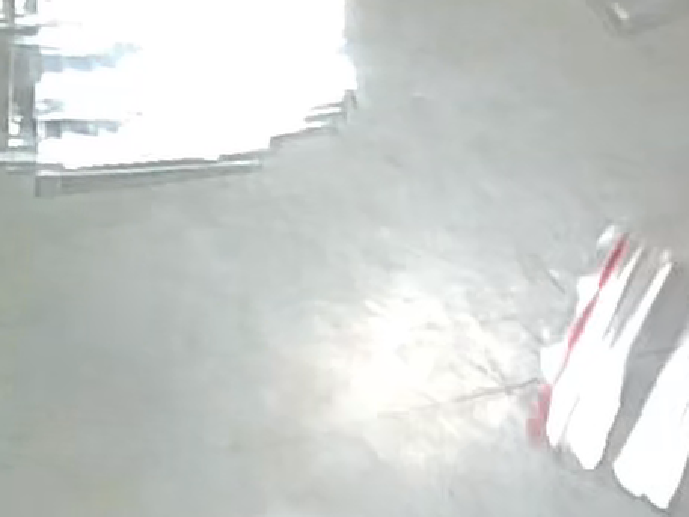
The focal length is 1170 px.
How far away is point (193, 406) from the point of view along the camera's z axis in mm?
233

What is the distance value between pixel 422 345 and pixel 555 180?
4.9 cm

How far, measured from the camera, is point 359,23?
10.88 inches

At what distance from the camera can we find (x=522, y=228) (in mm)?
258

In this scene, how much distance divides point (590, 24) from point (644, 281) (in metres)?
0.064

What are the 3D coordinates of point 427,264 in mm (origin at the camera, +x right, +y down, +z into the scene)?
(17, 1, 254)

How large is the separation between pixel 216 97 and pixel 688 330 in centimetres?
11.2

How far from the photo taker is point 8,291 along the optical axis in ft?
0.800

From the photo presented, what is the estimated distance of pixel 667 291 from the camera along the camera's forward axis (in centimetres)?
25.3

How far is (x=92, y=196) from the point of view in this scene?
0.839ft

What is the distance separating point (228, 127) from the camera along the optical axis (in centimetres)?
26.6

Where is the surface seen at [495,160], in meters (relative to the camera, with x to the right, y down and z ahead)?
(0.033, -0.022, 0.265)

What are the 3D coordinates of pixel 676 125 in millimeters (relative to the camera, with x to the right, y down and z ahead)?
(72, -30, 268)

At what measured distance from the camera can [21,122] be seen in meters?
0.260

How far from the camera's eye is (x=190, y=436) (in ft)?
0.758
